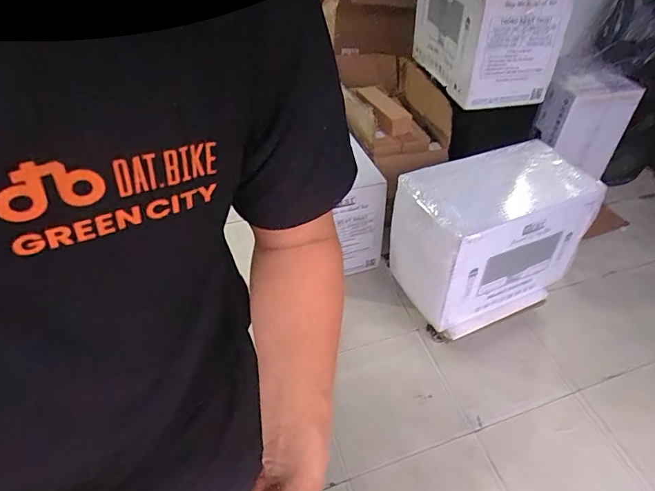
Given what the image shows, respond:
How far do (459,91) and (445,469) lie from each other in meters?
1.253

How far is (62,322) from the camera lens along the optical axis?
35.2 centimetres

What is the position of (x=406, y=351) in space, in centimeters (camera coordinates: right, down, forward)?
(28.8, 38.0, 153.2)

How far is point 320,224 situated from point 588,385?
1.404 metres

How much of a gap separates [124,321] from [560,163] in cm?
134.6

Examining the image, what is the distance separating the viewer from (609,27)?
68.75 inches

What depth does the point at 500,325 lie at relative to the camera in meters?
1.561

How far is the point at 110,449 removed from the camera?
1.196ft

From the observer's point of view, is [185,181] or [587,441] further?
[587,441]

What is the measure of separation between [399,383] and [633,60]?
1526 mm

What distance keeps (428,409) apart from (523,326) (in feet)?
1.519

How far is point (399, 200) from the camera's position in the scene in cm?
135.2

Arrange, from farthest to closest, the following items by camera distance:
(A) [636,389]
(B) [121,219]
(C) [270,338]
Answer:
1. (A) [636,389]
2. (C) [270,338]
3. (B) [121,219]

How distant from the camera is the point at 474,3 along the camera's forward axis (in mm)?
1325

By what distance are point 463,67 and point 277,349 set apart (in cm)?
135.8

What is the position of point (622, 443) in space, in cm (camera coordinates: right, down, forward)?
(91.5, 61.3, 124.9)

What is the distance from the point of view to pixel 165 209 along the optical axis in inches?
10.06

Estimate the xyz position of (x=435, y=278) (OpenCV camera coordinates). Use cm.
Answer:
(32.6, 10.2, 128.4)

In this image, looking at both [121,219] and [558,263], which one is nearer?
[121,219]

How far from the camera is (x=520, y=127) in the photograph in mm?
1600

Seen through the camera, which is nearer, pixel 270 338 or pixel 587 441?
pixel 270 338

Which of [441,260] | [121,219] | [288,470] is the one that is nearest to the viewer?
[121,219]

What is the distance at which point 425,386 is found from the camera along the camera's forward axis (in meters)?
1.446
